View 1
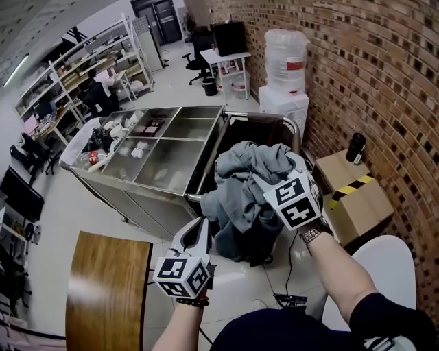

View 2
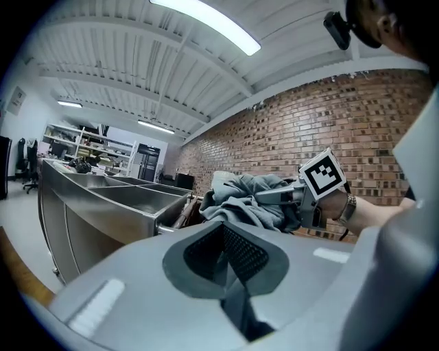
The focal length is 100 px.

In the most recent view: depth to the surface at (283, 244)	58 millimeters.
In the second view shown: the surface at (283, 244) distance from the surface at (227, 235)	53 millimeters.
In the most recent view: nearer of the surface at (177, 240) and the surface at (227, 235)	The surface at (177, 240).
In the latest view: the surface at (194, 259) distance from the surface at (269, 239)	59 millimeters.
